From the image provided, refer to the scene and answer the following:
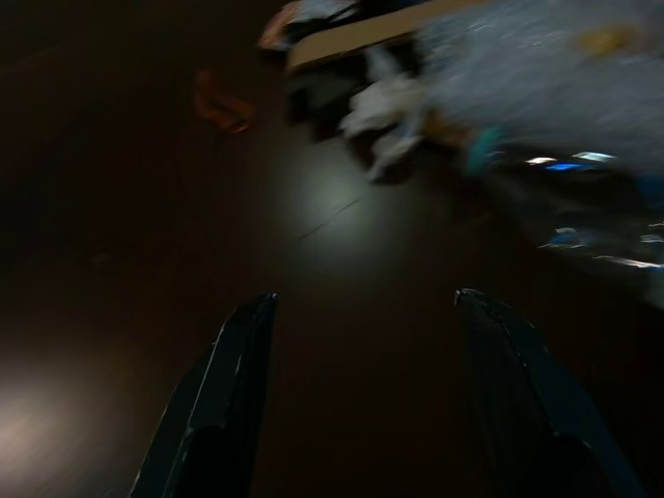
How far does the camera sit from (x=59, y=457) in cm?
17.6

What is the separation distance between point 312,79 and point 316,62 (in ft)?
0.04

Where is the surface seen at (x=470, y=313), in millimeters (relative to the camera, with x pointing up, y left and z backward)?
(-16, -33, -101)

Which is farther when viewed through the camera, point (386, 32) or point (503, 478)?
point (386, 32)

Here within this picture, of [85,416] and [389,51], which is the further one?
[389,51]

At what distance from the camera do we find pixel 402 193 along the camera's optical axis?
0.26 meters

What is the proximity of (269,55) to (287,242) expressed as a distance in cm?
19.6

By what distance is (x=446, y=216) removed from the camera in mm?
246

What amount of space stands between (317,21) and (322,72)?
0.06 m

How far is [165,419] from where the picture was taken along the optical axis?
0.221 ft

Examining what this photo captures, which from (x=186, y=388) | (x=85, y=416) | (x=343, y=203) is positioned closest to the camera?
(x=186, y=388)

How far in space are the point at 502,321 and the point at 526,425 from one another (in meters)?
0.02

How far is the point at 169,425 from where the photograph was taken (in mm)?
66

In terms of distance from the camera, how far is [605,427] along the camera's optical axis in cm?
6.5

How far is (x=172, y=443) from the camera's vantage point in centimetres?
6.4

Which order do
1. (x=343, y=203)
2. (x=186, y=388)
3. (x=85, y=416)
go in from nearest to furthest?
(x=186, y=388) < (x=85, y=416) < (x=343, y=203)

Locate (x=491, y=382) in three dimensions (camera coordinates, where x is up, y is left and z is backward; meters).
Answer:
(-0.028, -0.033, -0.087)

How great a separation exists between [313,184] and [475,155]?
0.10m

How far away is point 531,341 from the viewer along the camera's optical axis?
0.268 feet

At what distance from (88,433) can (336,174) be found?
0.19 m

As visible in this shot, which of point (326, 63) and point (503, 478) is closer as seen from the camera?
point (503, 478)

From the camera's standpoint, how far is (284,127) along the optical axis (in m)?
0.30

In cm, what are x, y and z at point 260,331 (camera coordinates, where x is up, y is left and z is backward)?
(-1.9, 1.6, -9.4)
